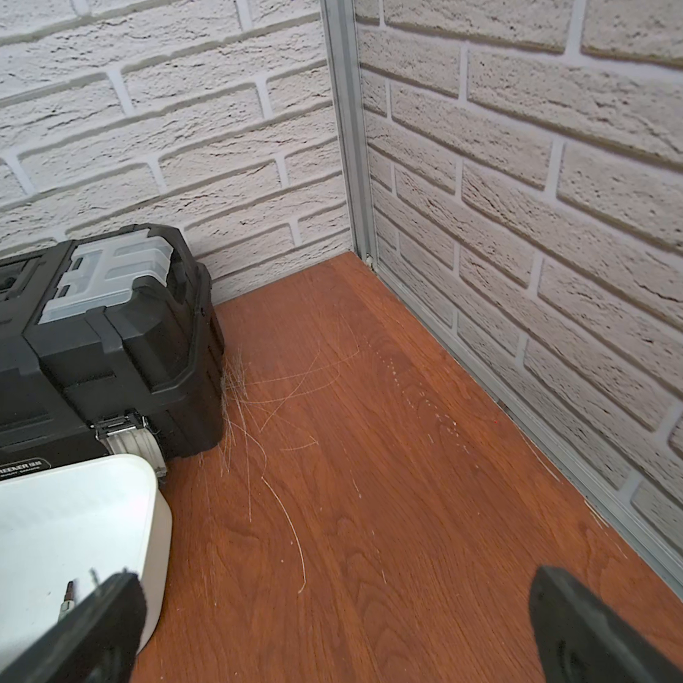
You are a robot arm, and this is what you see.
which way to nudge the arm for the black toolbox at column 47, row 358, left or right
Going by the photo, left.
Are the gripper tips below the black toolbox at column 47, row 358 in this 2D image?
Yes.
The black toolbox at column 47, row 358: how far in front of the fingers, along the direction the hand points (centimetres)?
Close to 24 centimetres.
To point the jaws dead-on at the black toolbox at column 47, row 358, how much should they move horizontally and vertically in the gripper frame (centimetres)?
You'd move 24 centimetres left and 6 centimetres down.
